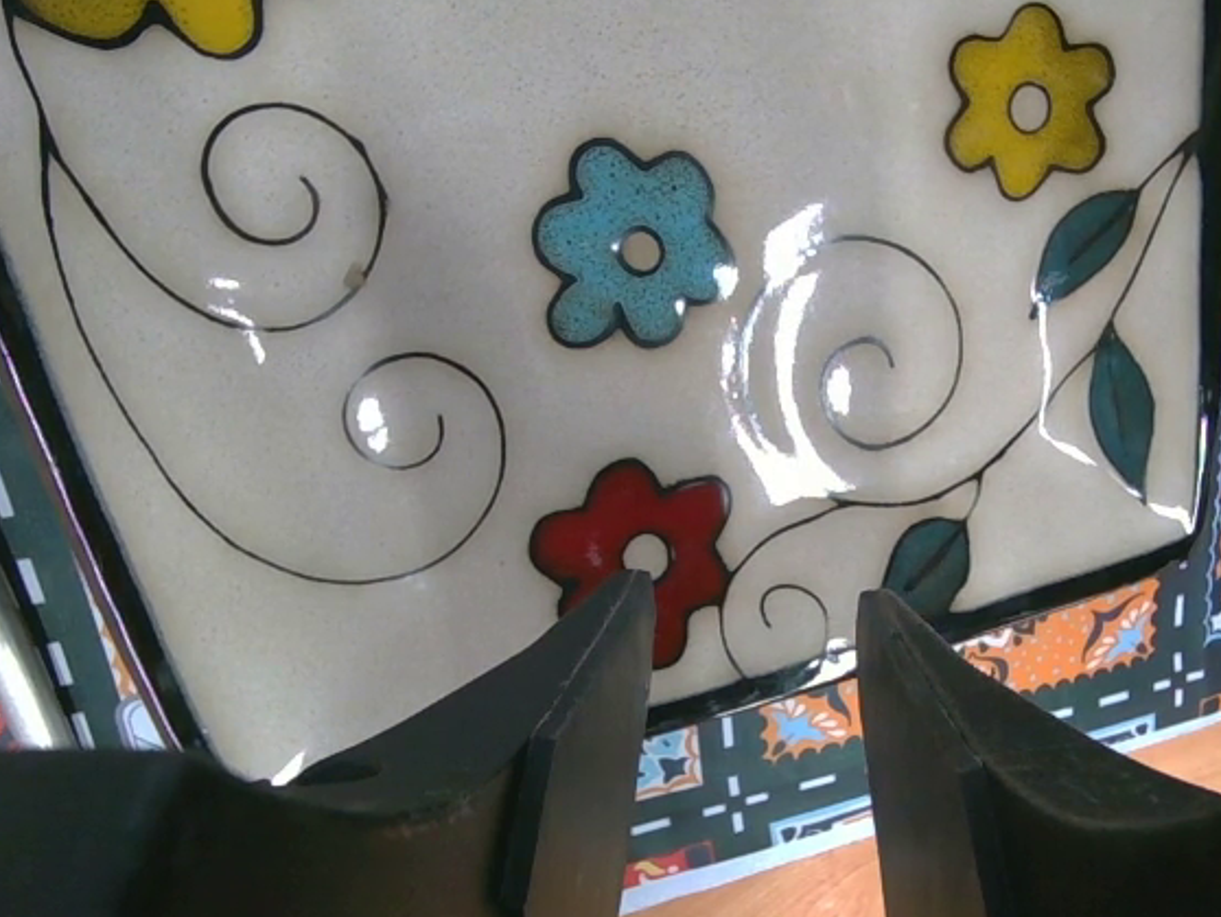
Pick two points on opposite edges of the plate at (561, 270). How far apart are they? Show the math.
Real span ≈ 21.3 cm
Opposite edges: (42, 361), (1217, 361)
Span in pixels = 1217 − 42 = 1175 px
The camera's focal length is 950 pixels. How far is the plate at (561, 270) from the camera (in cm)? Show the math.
Distance from the camera = focal length × real span ÷ span in pixels = 950 × 21.3 ÷ 1175 = 17.2 cm
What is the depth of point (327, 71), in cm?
14.5
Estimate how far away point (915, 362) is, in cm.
18.8
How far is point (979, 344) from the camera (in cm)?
19.0
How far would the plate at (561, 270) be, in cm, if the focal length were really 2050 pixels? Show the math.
Distance from the camera = focal length × real span ÷ span in pixels = 2050 × 21.3 ÷ 1175 = 37.2 cm
